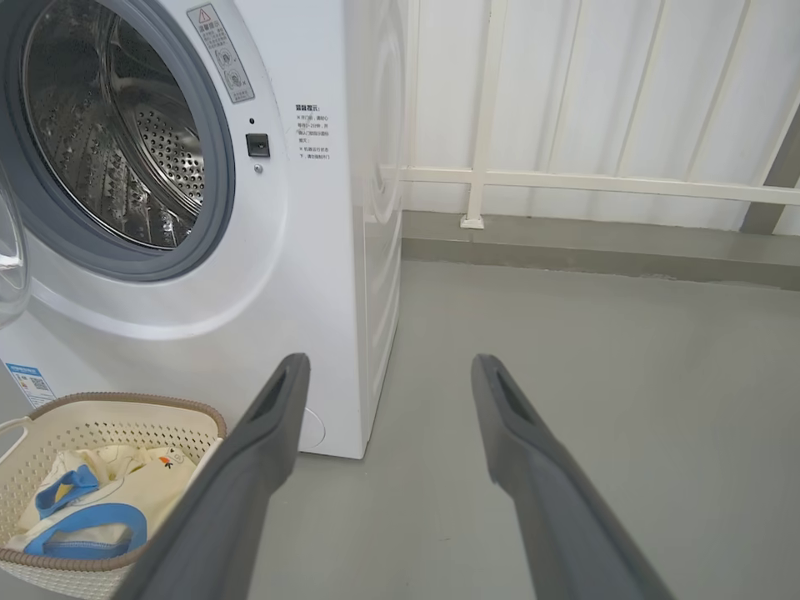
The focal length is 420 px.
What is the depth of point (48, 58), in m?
0.50
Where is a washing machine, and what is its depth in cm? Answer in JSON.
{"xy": [238, 209], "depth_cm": 43.4}
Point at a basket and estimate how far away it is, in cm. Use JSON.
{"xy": [82, 422], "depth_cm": 56.2}
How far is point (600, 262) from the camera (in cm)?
112.7
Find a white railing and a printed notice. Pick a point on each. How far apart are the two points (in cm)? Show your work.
White railing: pixel (479, 176), depth ≈ 115.7 cm
Printed notice: pixel (312, 122), depth ≈ 35.8 cm
Gap in the image plane ≈ 39.0 cm
Depth gap = 115.7 - 35.8 = 79.9 cm
Straight-line distance = sqrt(gap in the image plane^2 + depth gap^2) = sqrt(39.0^2 + 79.9^2) = 88.9 cm
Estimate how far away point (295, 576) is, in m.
0.48
